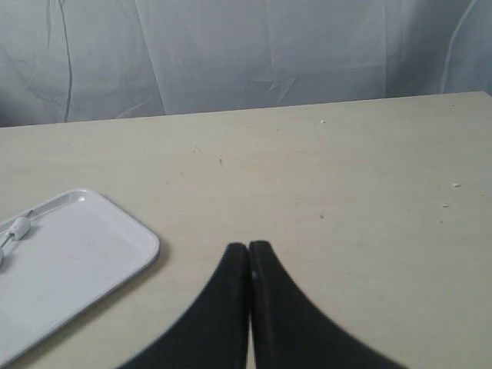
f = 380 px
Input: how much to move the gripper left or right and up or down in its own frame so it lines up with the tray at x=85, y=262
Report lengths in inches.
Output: left by 6 inches; down by 6 inches
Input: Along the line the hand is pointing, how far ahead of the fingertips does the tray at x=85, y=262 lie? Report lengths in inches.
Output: ~9 inches
